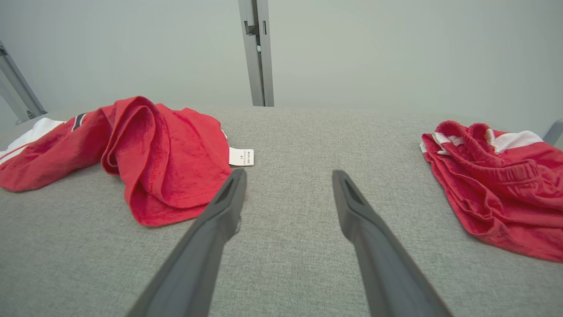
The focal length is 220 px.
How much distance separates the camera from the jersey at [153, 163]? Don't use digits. Twenty-two centimetres.
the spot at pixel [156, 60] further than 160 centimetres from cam No.
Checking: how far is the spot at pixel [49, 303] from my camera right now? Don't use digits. Sixteen centimetres.
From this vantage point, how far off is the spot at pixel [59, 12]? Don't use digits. Sixty-seven centimetres.
